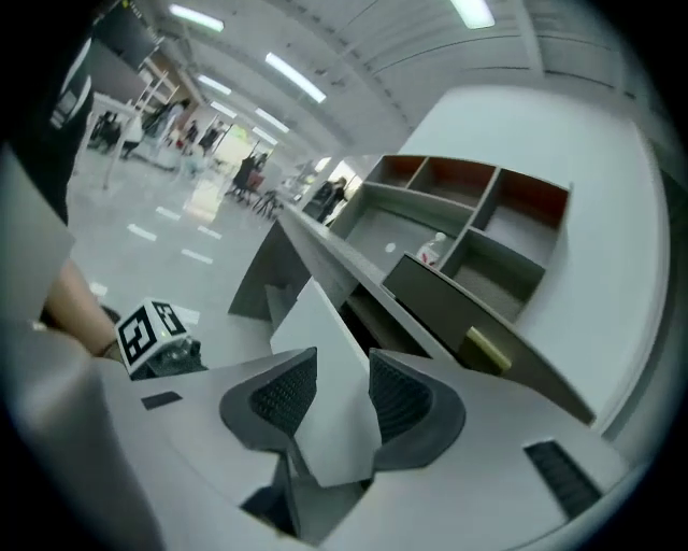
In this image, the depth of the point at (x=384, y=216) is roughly 780 millimetres.
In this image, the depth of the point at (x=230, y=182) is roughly 3420 millimetres.
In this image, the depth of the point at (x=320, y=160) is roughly 3827 millimetres.
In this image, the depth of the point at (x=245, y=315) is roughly 855 millimetres.
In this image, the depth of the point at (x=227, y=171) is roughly 3522 millimetres.
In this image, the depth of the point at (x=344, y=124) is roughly 2654 millimetres.
